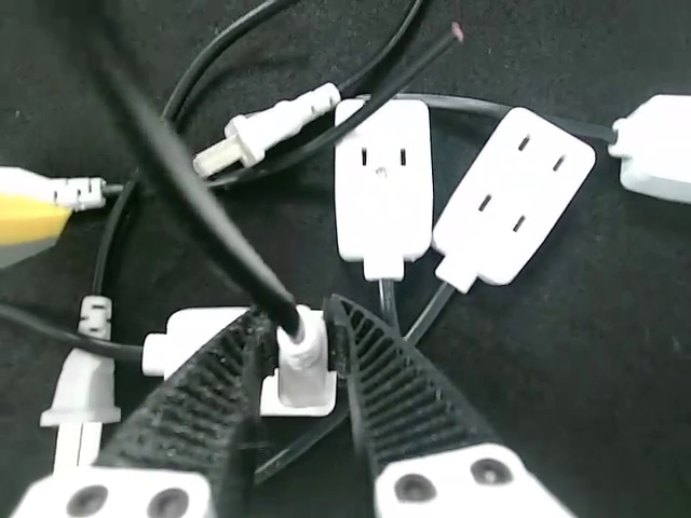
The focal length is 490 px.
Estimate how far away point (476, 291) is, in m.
0.161
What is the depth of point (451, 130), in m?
0.170
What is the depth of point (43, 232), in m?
0.128
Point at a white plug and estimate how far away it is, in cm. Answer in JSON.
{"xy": [524, 178], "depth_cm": 14.5}
